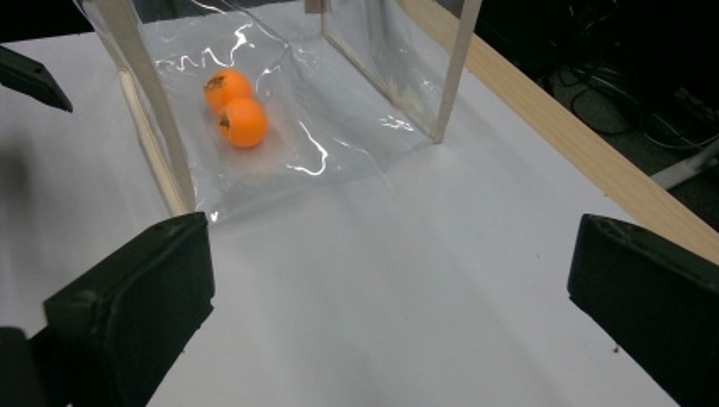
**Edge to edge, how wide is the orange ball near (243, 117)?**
40 millimeters

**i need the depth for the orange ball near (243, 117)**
299 millimeters

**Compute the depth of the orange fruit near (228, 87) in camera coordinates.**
311 millimeters

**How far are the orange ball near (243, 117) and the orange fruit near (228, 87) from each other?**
36 millimeters

